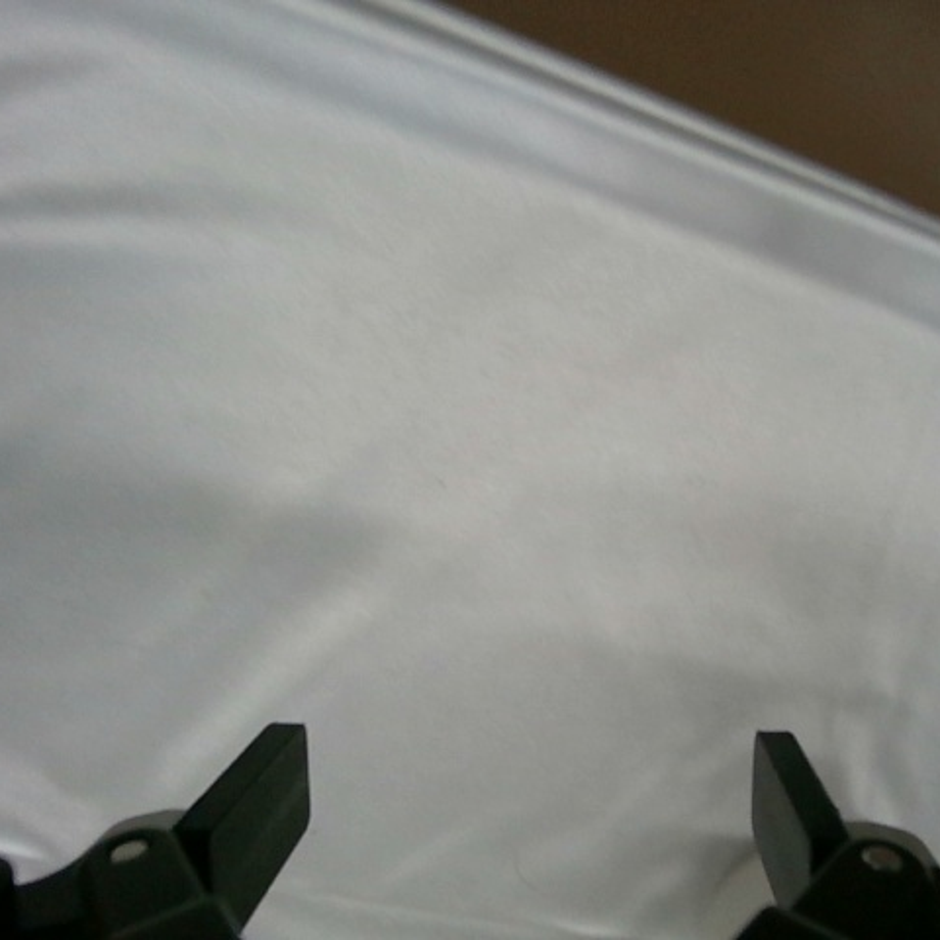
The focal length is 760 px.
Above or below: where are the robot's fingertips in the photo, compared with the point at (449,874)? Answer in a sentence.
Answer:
The robot's fingertips appear above the point at (449,874) in the photo.
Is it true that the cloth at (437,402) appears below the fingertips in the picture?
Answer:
No.
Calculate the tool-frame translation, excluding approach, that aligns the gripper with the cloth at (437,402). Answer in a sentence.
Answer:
Aligning the claw with the cloth at (437,402) in the tool frame takes 4.7 cm left and 8.0 cm up.
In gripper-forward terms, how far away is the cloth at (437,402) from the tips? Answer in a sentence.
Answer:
To be level with the cloth at (437,402), the gripper must still advance 14.7 cm.
